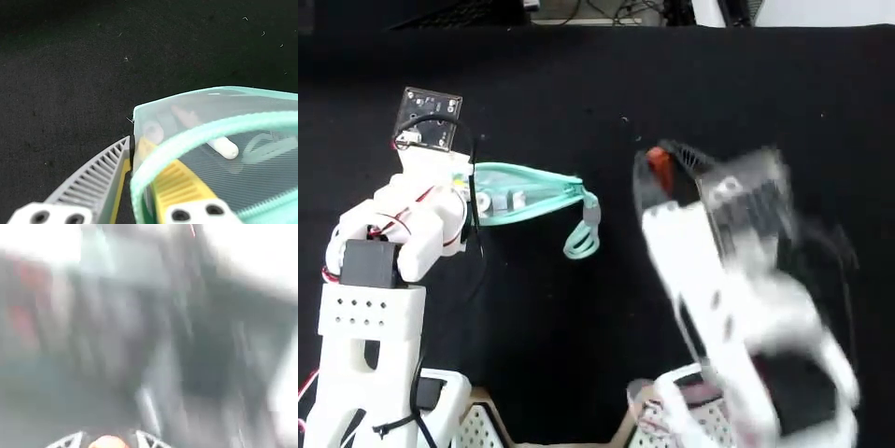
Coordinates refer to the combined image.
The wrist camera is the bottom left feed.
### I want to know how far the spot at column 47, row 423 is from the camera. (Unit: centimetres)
Roughly 50.3 centimetres.

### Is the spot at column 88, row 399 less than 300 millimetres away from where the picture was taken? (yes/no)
No

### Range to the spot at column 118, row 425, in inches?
20.5 inches or so.

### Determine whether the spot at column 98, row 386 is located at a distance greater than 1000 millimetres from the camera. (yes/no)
No

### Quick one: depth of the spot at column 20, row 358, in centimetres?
Close to 60.8 centimetres.

